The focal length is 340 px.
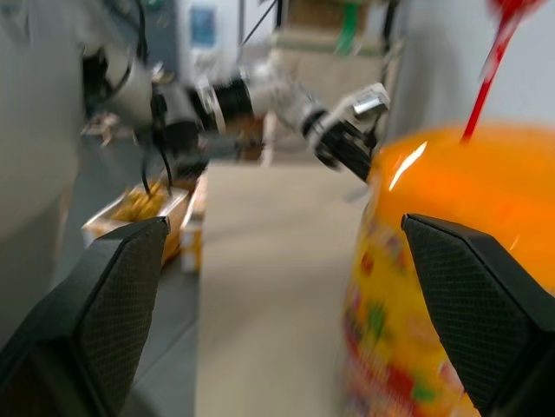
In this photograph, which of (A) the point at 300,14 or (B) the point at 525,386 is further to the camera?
(A) the point at 300,14

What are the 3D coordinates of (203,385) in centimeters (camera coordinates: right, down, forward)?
(-6.1, 15.5, 29.7)

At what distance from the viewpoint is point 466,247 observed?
75mm

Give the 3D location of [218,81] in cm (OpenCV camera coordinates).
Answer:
(-7.0, -16.4, 44.0)

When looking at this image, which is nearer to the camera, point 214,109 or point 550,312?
point 550,312

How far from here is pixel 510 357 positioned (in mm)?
61

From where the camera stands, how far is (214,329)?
355 mm

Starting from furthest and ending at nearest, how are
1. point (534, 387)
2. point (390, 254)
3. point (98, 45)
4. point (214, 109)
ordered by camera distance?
point (214, 109) → point (98, 45) → point (390, 254) → point (534, 387)

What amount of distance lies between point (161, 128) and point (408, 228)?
0.355 m

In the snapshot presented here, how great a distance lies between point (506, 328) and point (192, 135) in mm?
396

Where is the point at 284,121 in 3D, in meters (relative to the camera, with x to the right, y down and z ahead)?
(0.017, -0.119, 0.469)

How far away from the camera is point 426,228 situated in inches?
3.65

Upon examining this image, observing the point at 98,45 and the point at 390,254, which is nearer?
the point at 390,254

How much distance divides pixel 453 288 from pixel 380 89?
15.21 inches

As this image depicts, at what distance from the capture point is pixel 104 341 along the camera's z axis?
0.062m

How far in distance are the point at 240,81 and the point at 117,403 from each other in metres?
0.428

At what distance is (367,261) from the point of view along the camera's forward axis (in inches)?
8.03

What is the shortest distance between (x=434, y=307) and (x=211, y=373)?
27.4cm

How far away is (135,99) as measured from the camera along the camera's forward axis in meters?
0.360

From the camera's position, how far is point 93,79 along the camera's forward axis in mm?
324

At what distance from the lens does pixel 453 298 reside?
0.078 metres

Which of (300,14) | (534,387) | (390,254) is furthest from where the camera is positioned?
(300,14)
